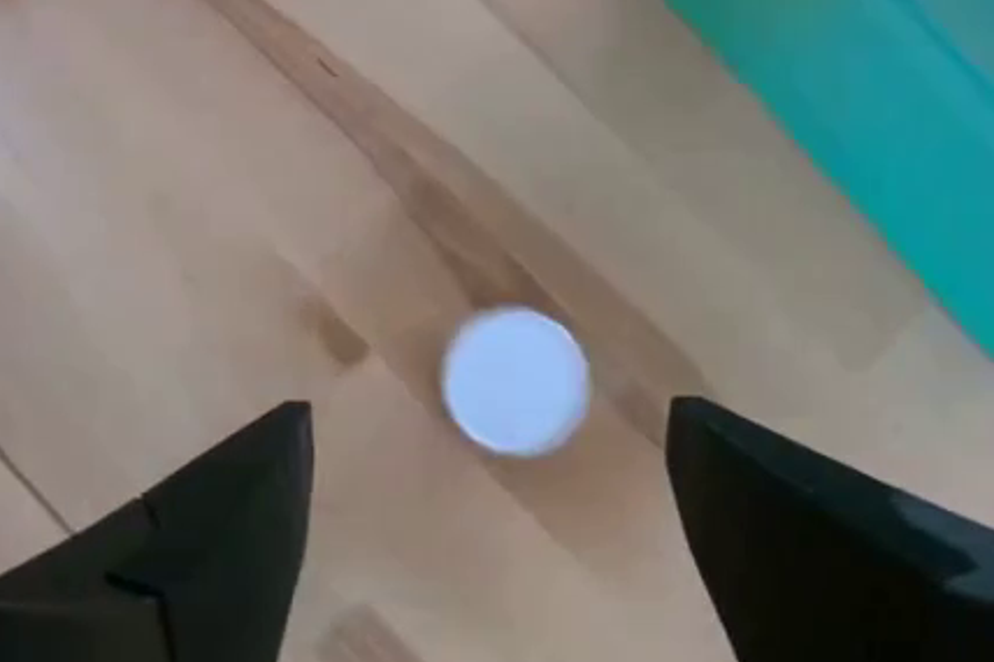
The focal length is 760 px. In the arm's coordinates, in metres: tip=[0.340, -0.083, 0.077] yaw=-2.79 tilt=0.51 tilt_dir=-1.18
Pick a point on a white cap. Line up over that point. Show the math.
White cap: pixel (516, 372)
Going straight down, the gripper lands at: (499, 434)
Error right in the image ≈ 0.003 m
Error up in the image ≈ 0.011 m
Image right, in the arm's axes = (cos(yaw), sin(yaw)) = (cos(-2.79), sin(-2.79)) = (-0.939, -0.344)
Image up, in the arm's axes = (-sin(yaw), cos(yaw)) = (0.344, -0.939)
Move = error right × image right + error up × image up = 0.003 × (-0.939, -0.344) + 0.011 × (0.344, -0.939) = (0.001, -0.011) m
Target = tip + move = (0.340, -0.083) + (0.001, -0.011) = (0.341, -0.094) m
Length of the move = √(0.001² + (-0.011)²) = 0.011 m
Already lined up (within 0.02 m)? 0.011 < 0.02, so yes
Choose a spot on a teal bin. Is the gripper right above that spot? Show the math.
Teal bin: pixel (948, 49)
Going straight down, the gripper lands at: (499, 434)
Error right in the image ≈ 0.086 m
Error up in the image ≈ 0.072 m
Image right, in the arm's axes = (cos(yaw), sin(yaw)) = (cos(-2.79), sin(-2.79)) = (-0.939, -0.344)
Image up, in the arm's axes = (-sin(yaw), cos(yaw)) = (0.344, -0.939)
Move = error right × image right + error up × image up = 0.086 × (-0.939, -0.344) + 0.072 × (0.344, -0.939) = (-0.056, -0.097) m
Target = tip + move = (0.340, -0.083) + (-0.056, -0.097) = (0.284, -0.180) m
Length of the move = √((-0.056)² + (-0.097)²) = 0.112 m
Lined up (within 0.02 m)? 0.112 ≥ 0.02, so no
